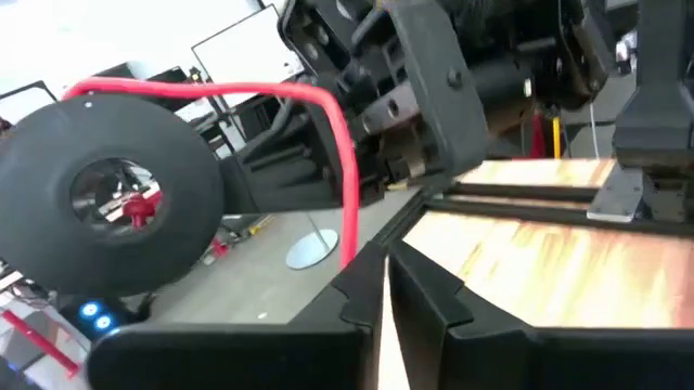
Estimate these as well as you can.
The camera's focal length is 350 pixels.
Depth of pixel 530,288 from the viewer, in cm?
44.4 centimeters
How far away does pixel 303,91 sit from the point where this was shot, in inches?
6.0 inches
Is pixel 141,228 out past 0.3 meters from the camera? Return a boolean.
false
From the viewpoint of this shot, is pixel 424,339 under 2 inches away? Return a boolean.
false
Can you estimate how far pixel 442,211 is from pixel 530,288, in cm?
25.4 centimeters
